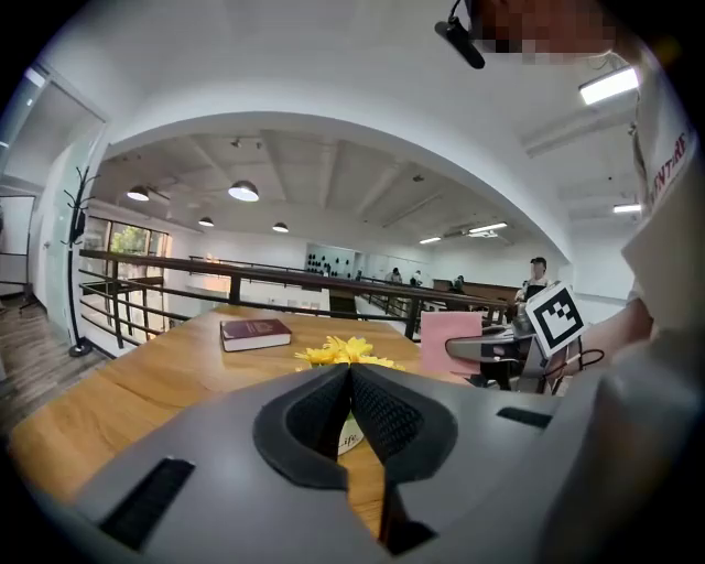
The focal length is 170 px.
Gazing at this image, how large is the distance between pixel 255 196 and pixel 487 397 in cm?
320.2

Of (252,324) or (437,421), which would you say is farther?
(252,324)

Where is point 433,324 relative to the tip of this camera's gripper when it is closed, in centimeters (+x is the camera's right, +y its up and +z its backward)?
(13.0, -1.8, -14.7)

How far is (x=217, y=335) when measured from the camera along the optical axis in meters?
0.48

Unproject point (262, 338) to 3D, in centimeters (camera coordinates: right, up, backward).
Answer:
(-27.3, -17.7, -46.5)

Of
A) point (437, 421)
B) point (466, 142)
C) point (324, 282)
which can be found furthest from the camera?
point (466, 142)

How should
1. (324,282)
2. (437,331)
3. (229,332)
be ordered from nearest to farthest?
(437,331), (229,332), (324,282)

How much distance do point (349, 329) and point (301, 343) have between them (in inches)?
11.15

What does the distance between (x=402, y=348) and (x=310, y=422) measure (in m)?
0.65

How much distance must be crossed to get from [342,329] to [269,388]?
733 millimetres

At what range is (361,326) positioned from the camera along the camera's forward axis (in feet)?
2.86

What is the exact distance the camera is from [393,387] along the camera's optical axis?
0.236 ft

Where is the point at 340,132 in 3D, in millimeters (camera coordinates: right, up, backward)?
(-81, 1197, -1071)

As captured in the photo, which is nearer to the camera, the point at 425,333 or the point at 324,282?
the point at 425,333

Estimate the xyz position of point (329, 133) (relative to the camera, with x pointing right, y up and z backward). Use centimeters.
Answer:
(-17.2, 120.3, -108.4)

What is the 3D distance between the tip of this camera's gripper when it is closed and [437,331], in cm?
19.9

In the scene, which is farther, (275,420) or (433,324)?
(433,324)

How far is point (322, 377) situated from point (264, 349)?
0.49 metres

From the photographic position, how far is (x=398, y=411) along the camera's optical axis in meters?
0.06

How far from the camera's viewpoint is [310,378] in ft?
0.27

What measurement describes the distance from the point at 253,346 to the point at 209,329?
0.24m

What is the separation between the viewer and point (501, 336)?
0.17 metres

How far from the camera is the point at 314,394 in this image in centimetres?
7.0

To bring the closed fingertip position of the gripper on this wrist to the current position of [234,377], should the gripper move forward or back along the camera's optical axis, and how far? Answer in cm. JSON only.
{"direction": "forward", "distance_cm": 20.0}

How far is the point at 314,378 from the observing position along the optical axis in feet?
0.27

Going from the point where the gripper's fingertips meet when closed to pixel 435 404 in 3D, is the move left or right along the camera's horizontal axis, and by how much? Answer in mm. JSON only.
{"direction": "right", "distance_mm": 26}

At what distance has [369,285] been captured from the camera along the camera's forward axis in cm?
115.0
